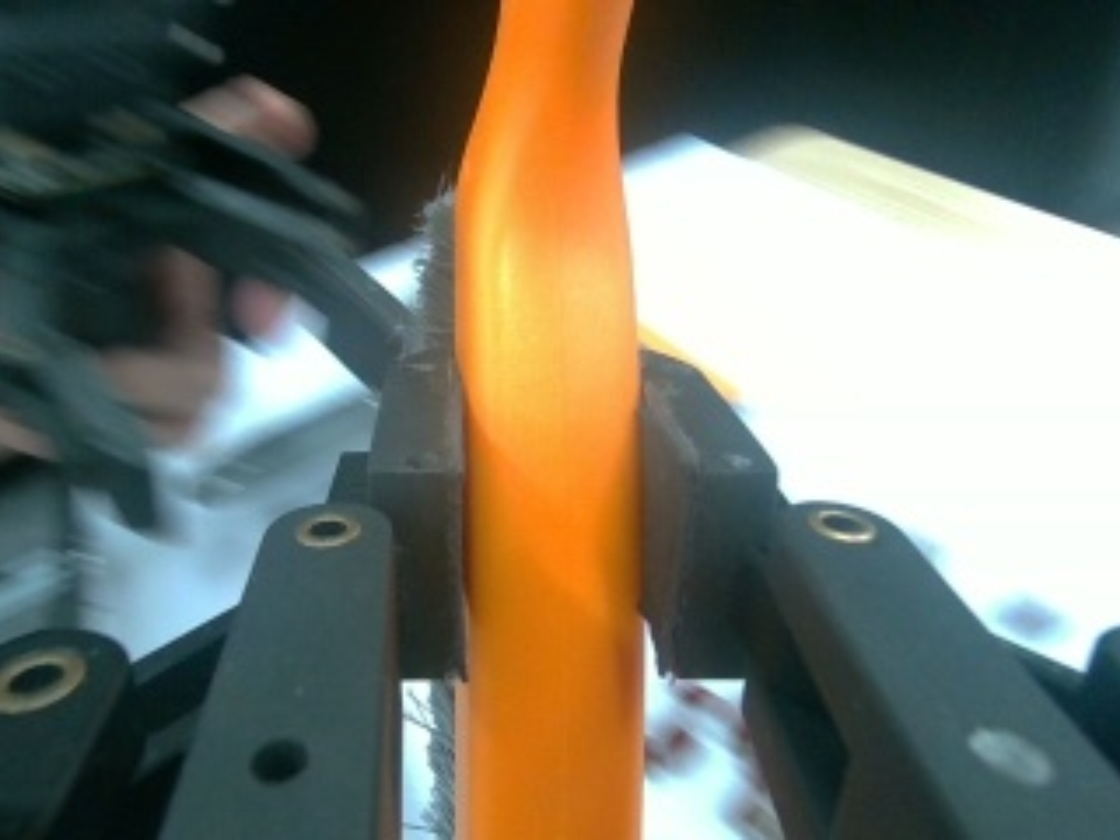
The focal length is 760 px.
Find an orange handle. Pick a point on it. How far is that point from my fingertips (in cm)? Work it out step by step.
Where the fingertips would meet: pixel (541, 463), depth ≈ 11.2 cm
Orange handle: pixel (547, 264), depth ≈ 8.2 cm
Ahead = object depth − fingertip depth = 8.2 − 11.2 = -3.0 cm
Right of the fingertips ≈ -0.2 cm
Down from the fingertips ≈ -2.3 cm
Total distance = √(ahead² + right² + down²) = √((-3.0)² + (-0.2)² + (-2.3)²) = 3.8 cm
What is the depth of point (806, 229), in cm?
47.2
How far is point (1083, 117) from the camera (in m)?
1.329
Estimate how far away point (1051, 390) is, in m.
0.341
